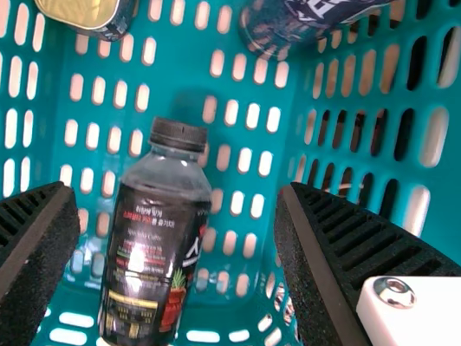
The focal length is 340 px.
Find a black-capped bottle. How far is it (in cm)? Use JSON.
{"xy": [162, 203], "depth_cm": 21.4}
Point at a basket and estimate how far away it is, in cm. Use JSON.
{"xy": [35, 103], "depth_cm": 24.3}
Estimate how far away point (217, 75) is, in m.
0.274
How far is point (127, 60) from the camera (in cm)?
27.0
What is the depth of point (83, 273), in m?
0.292
